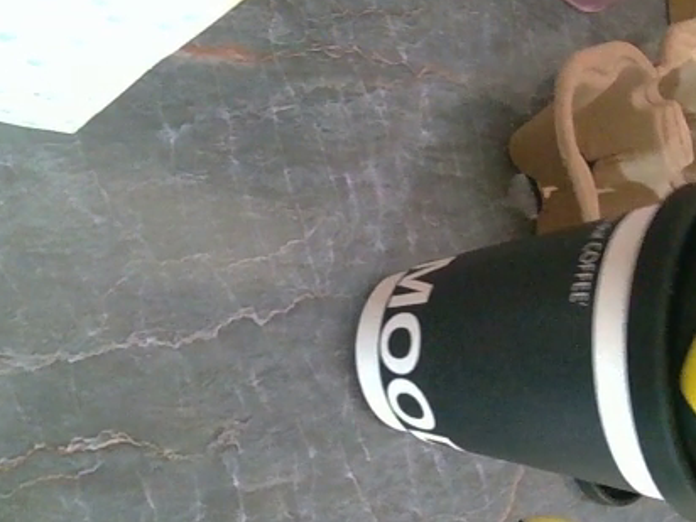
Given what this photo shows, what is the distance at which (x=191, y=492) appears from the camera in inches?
7.50

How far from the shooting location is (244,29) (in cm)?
22.8

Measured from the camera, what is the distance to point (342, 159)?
0.246 meters

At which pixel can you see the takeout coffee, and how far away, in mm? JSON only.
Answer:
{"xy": [531, 352], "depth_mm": 166}

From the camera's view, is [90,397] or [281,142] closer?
[90,397]

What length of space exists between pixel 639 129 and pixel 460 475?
192 mm

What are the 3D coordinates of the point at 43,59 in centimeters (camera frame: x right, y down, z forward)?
(-5.9, -3.9, 13.6)

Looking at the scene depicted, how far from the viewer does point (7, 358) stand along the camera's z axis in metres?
0.168

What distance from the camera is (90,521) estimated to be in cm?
17.3

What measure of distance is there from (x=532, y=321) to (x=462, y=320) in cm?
2.4

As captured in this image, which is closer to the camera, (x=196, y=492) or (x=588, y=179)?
(x=196, y=492)

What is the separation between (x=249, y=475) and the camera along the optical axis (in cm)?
20.3

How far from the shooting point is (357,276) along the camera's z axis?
0.242 m

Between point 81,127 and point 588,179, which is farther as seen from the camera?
point 588,179

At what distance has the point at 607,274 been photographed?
0.515 ft

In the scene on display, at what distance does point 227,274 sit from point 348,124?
0.256 ft

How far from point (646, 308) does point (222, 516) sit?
0.437 feet

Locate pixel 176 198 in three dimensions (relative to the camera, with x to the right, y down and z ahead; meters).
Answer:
(-0.051, -0.018, 0.203)
